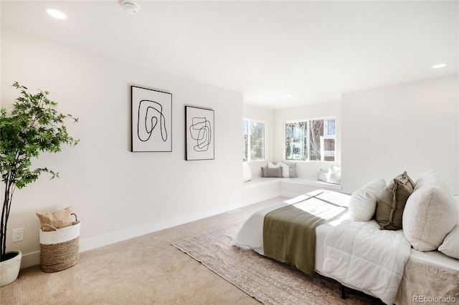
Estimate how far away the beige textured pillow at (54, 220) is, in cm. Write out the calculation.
Edge pixels: (39, 221), (73, 214)
Real size ≈ 34.9 cm
Size in pixels = √((73 − 39)² + (221 − 214)²) = 35 px
Focal length ≈ 220 px
Depth = focal length × real size ÷ size in pixels = 220 × 34.9 ÷ 35 = 219.4 cm
